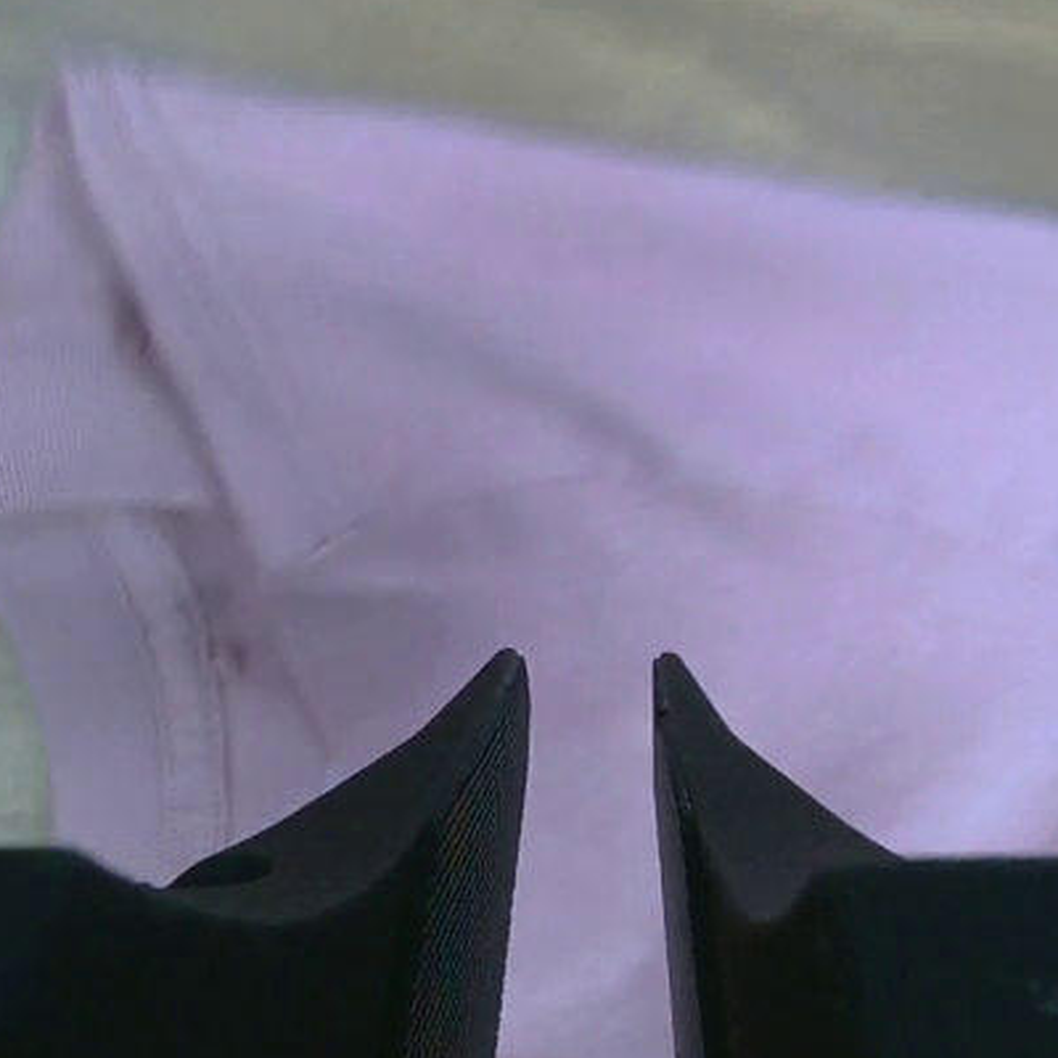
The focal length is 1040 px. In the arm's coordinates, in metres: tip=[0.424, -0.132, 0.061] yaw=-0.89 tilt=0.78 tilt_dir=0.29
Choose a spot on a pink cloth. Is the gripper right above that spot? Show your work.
Pink cloth: pixel (1001, 509)
Going straight down, the gripper lands at: (511, 614)
Offset right in the image ≈ 0.105 m
Offset up in the image ≈ 0.015 m
Image right, in the arm's axes = (cos(yaw), sin(yaw)) = (cos(-0.89), sin(-0.89)) = (0.629, -0.777)
Image up, in the arm's axes = (-sin(yaw), cos(yaw)) = (0.777, 0.629)
Move = offset right × image right + offset up × image up = 0.105 × (0.629, -0.777) + 0.015 × (0.777, 0.629) = (0.078, -0.072) m
New position = tip + move = (0.424, -0.132) + (0.078, -0.072) = (0.502, -0.204) m
Length of the move = √(0.078² + (-0.072)²) = 0.106 m
Lined up (within 0.02 m)? 0.106 ≥ 0.02, so no
